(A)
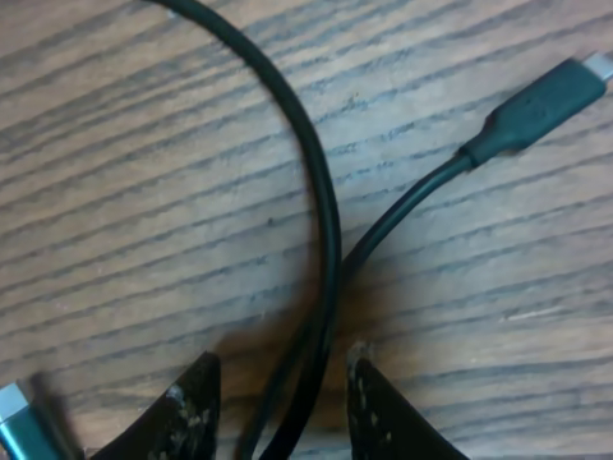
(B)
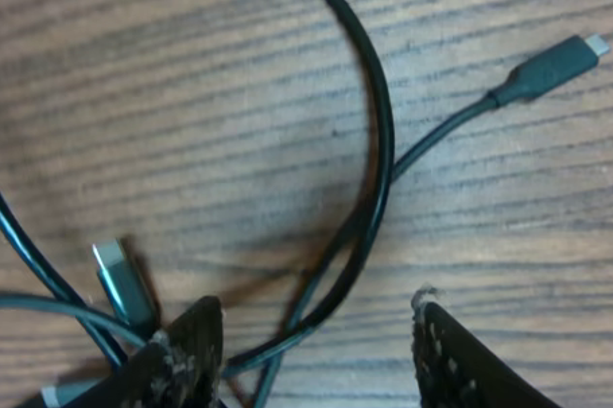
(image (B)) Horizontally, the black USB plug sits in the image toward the right.
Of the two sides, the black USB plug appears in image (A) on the right.
